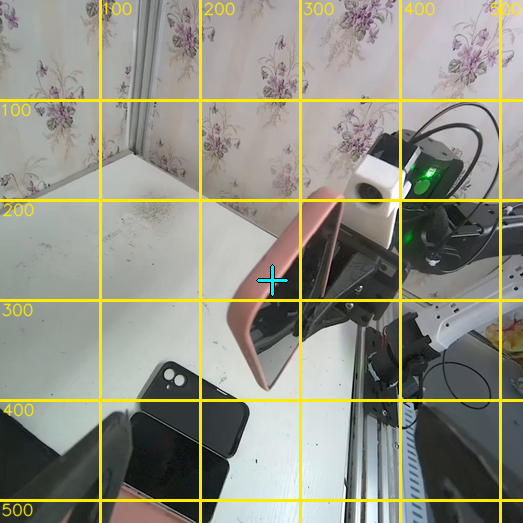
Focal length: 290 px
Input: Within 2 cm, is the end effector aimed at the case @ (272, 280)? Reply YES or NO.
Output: NO
